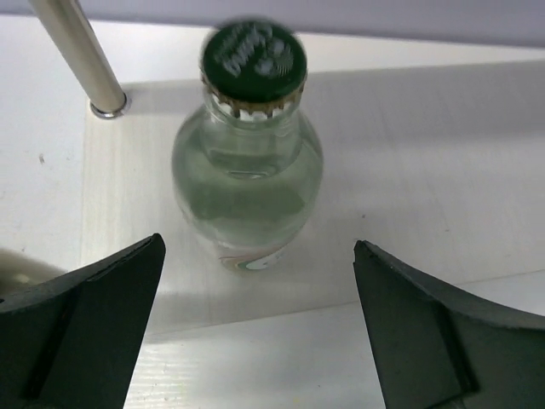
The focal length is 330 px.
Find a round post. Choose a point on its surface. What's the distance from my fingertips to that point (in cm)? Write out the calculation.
Where the fingertips would meet: pixel (258, 246), depth ≈ 14.9 cm
Round post: pixel (81, 60), depth ≈ 21.2 cm
Ahead = object depth - fingertip depth = 21.2 - 14.9 = 6.3 cm
Right of the fingertips ≈ -11.6 cm
Down from the fingertips ≈ -11.2 cm
Distance = sqrt(ahead^2 + right^2 + down^2) = sqrt(6.3^2 + (-11.6)^2 + (-11.2)^2) = 17.3 cm
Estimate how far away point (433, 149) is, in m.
0.280
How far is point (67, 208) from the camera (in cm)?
29.9
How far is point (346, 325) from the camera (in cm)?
28.7
